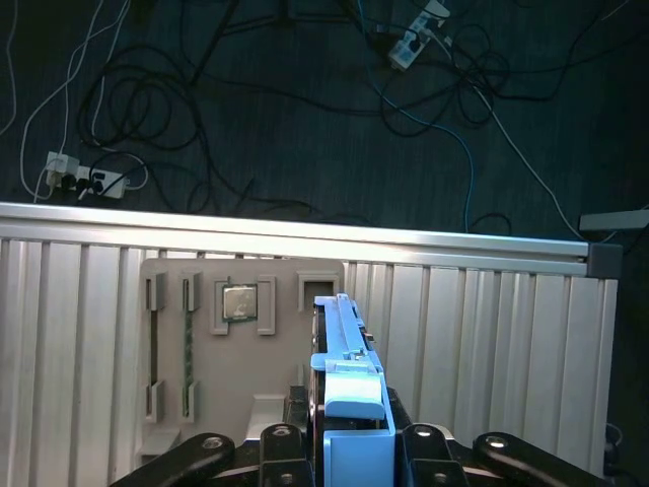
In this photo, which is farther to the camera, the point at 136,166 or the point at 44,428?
the point at 136,166

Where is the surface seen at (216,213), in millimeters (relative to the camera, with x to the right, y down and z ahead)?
(-326, -107, 1211)

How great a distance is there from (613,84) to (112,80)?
5.061ft

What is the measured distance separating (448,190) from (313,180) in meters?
0.418

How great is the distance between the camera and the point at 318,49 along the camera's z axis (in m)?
1.203

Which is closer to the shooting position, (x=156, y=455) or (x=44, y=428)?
(x=156, y=455)

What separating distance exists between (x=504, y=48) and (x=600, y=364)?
1.114 metres

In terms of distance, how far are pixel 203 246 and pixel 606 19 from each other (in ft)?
4.849

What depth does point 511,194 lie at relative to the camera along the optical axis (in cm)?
124.6

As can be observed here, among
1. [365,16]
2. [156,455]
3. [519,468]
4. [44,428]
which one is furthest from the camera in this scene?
[365,16]

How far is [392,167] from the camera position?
1.231 m

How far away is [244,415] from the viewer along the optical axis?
0.412 metres

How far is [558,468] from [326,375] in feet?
0.207

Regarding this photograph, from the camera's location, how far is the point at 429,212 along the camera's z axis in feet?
4.065

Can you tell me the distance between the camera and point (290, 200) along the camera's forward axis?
1.219 metres

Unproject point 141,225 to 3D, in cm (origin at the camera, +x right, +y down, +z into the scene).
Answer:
(-18.8, -2.4, 41.1)

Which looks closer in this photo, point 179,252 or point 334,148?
point 179,252

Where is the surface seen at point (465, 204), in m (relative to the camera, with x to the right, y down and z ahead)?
(0.439, -0.138, 1.243)

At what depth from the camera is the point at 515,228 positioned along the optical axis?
49.26 inches

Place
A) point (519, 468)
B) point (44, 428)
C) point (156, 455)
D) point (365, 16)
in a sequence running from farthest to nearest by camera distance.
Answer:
point (365, 16)
point (44, 428)
point (156, 455)
point (519, 468)

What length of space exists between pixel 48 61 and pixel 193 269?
1.197 m

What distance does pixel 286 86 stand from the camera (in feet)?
3.960

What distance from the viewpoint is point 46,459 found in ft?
1.344
